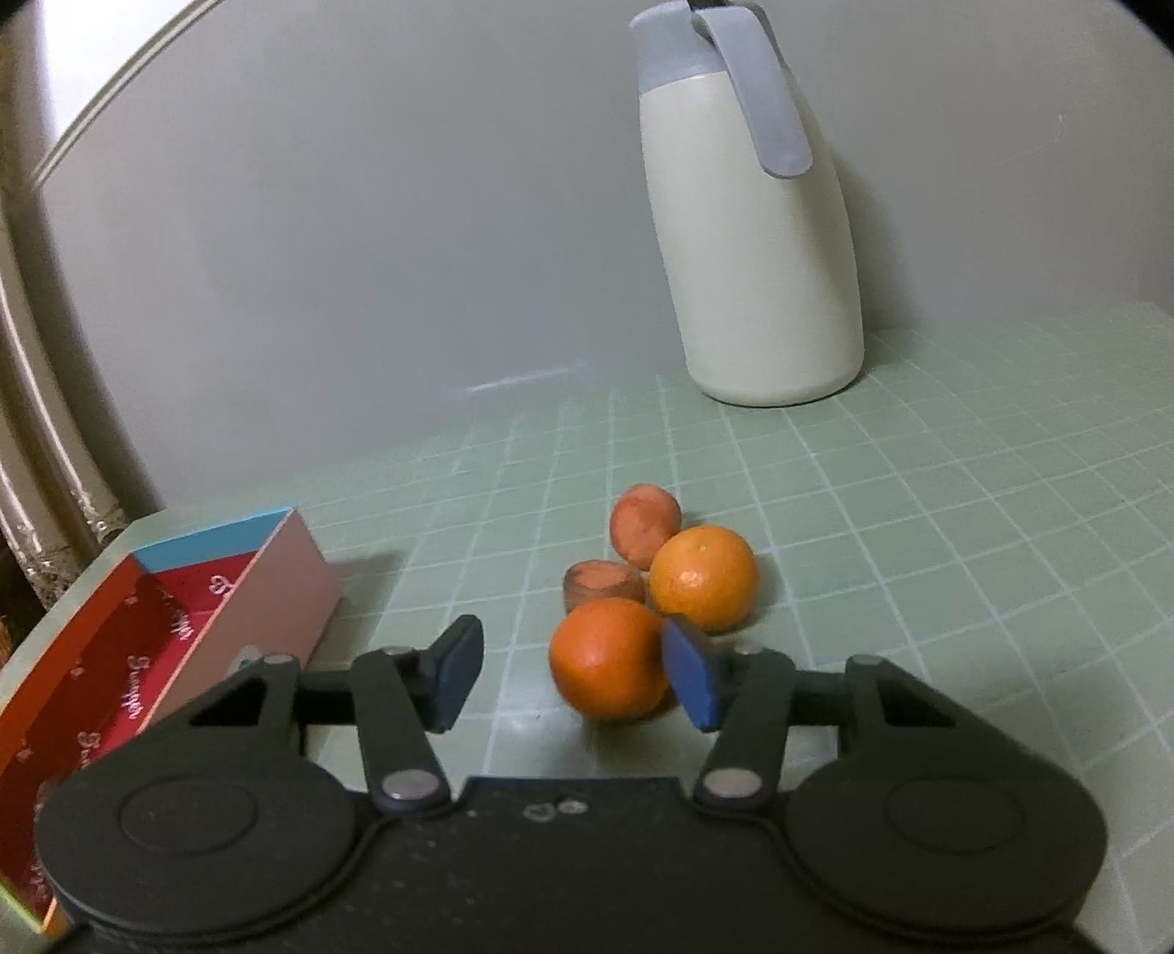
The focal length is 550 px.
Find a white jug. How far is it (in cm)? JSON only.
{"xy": [743, 187], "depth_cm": 25.1}
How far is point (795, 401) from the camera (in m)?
0.316
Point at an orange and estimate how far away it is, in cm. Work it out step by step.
Pixel: (605, 650)
Opposite edges: (601, 599), (612, 719)
Apparent size = sqrt((612 - 601)^2 + (719 - 599)^2) = 121 px
Actual size: about 3.7 cm
Depth = focal length * actual size / apparent size = 550 * 3.7 / 121 = 16.8 cm
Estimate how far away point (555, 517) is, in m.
0.289
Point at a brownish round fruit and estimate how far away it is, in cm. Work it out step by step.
Pixel: (646, 514)
Opposite edges: (617, 552), (668, 491)
Apparent size = sqrt((668 - 617)^2 + (552 - 491)^2) = 80 px
Actual size: about 3.3 cm
Depth = focal length * actual size / apparent size = 550 * 3.3 / 80 = 22.7 cm
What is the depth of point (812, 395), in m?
0.312
